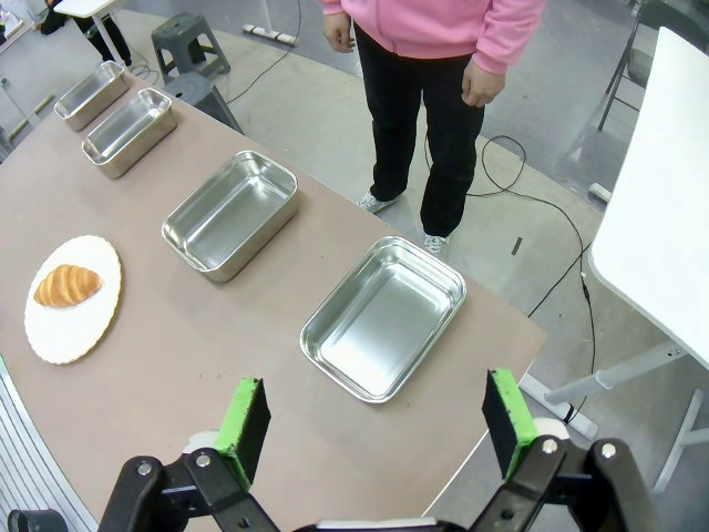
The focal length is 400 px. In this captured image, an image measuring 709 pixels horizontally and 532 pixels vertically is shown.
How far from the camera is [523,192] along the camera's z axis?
1648 millimetres

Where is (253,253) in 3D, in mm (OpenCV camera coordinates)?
(-139, -28, 533)

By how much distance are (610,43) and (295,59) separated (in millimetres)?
2309

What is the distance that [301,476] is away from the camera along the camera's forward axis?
42.2 cm

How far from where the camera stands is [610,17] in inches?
92.43

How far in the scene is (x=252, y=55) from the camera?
2234 millimetres

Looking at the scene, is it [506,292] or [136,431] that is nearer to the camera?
[136,431]

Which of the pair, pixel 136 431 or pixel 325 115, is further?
pixel 325 115

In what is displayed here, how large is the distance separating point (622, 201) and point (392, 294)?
43.1cm

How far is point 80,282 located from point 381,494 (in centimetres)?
52.5

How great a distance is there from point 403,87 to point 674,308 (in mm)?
878

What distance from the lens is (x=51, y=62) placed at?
100.71 inches

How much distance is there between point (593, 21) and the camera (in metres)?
2.315

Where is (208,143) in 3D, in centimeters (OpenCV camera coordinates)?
(-26.1, -23.2, 65.4)

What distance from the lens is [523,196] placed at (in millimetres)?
1637

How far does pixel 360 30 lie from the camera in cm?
86.8

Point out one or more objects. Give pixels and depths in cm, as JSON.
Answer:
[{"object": "croissant", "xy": [67, 284], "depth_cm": 50.5}]
